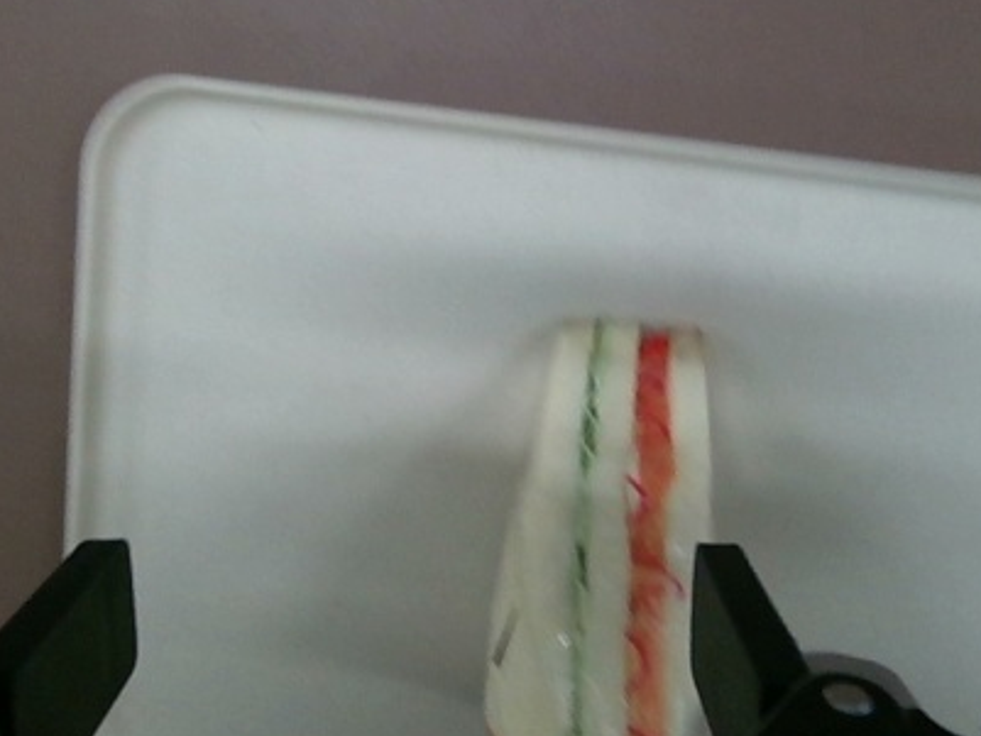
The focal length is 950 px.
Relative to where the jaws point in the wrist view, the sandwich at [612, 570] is 5.5 cm down.
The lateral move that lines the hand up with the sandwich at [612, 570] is 4.7 cm right.
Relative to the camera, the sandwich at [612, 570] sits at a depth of 26.9 cm.
